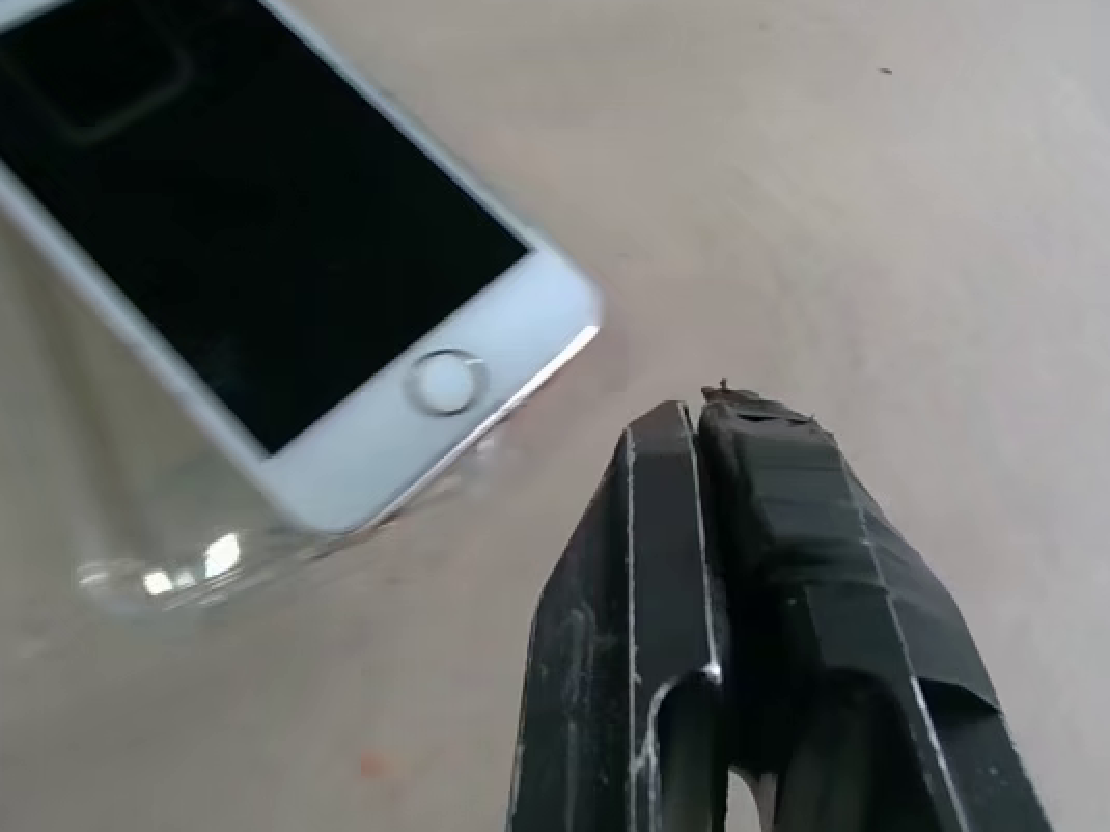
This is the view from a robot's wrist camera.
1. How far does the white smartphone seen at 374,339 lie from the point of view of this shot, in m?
About 0.122 m
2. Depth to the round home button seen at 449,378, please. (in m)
About 0.121 m
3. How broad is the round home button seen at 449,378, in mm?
About 11 mm
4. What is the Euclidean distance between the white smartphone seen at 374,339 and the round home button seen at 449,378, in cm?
About 1.3 cm
